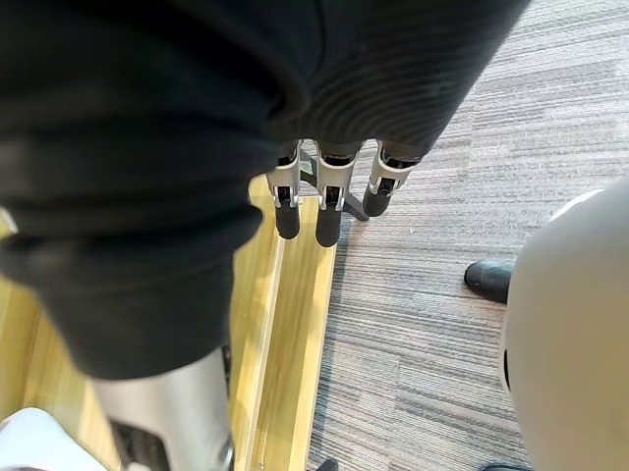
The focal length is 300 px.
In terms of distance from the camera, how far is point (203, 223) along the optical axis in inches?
2.00

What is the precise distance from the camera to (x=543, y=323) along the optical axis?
0.157m

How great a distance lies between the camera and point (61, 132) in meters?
0.034

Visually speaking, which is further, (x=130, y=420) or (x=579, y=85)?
(x=579, y=85)

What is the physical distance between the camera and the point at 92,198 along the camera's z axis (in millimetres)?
39

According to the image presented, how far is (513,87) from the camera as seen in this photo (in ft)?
1.708

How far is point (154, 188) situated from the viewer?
1.66 inches

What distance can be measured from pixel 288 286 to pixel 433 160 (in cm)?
37.1

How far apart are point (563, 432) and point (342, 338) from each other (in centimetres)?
49.0

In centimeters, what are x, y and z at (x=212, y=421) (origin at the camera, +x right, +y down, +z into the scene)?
(-1.9, 3.6, 6.1)

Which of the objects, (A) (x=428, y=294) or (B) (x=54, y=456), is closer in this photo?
(B) (x=54, y=456)

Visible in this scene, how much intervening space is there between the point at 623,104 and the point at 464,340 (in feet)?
1.453

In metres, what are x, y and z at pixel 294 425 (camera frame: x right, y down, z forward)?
(-0.022, 0.326, 0.538)

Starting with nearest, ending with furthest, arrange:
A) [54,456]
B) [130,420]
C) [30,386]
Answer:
1. [130,420]
2. [54,456]
3. [30,386]

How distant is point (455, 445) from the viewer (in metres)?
0.495

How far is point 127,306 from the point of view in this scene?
0.048 metres

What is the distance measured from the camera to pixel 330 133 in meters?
0.076

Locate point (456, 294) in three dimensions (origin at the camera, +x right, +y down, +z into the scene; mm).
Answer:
(266, 87, 525)

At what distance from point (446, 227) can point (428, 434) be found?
368mm

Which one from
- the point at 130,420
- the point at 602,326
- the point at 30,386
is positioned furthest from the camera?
the point at 30,386

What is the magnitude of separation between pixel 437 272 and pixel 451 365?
0.163 metres

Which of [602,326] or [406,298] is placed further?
[406,298]

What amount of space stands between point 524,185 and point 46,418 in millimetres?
731
